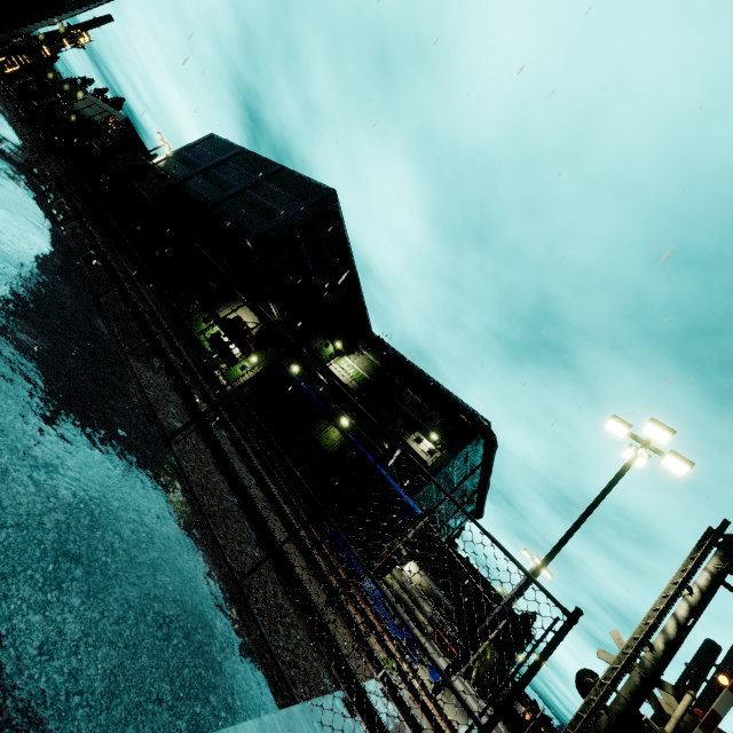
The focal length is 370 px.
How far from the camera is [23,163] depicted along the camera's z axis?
12625 millimetres

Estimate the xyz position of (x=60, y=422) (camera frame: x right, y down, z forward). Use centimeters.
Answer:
(-250, 45, 299)

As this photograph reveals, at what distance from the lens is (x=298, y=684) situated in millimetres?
3193

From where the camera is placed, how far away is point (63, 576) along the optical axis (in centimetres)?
212

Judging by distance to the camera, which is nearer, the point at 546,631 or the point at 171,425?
the point at 546,631

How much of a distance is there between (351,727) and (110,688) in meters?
2.47

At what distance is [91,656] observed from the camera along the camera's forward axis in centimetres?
192

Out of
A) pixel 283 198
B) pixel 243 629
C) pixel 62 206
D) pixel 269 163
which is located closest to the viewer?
pixel 243 629

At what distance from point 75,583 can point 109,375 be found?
3.17 m

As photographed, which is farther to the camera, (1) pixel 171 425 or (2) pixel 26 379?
(1) pixel 171 425

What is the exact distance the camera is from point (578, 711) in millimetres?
9047

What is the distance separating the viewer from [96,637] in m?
2.02

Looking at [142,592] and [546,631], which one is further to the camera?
[546,631]

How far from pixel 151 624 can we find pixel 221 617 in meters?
0.79

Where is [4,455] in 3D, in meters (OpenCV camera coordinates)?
(-2.26, 0.55, 2.29)

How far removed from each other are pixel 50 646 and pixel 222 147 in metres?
46.9

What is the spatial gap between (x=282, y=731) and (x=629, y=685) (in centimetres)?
1084

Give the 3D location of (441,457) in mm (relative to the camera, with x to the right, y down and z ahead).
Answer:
(6192, 7515, 30250)

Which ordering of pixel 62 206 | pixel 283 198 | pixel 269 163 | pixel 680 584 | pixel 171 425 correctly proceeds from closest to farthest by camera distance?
pixel 171 425
pixel 680 584
pixel 62 206
pixel 283 198
pixel 269 163

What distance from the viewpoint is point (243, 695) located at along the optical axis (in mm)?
2539

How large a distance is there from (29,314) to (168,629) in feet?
12.9

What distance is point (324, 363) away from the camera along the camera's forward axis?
1367 inches

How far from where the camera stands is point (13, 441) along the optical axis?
2.43m
